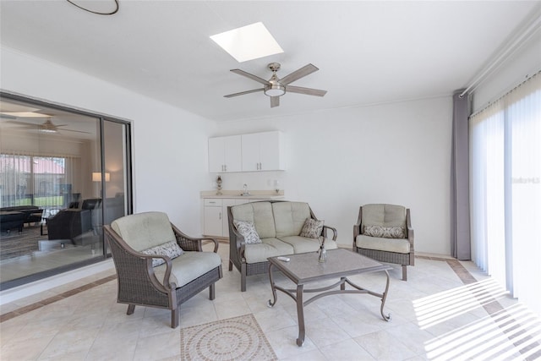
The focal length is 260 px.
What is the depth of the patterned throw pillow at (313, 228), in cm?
362.5
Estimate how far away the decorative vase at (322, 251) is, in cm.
251.4
